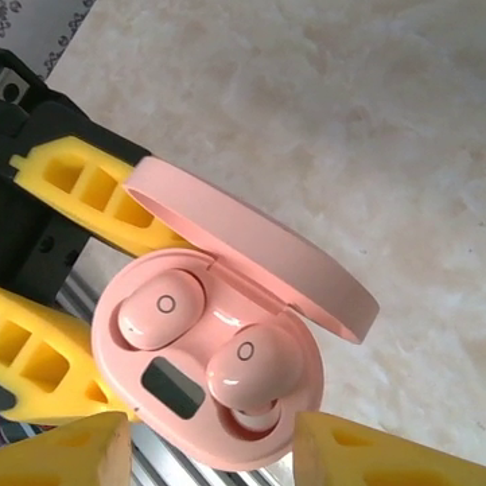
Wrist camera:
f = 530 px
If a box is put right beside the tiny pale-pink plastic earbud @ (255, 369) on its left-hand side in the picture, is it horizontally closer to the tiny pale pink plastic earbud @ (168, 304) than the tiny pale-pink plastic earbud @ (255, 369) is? yes
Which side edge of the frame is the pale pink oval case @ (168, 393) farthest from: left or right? right
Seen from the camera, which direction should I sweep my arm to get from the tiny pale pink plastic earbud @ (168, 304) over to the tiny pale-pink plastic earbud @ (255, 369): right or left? right
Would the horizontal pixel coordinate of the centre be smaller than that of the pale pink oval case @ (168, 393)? no
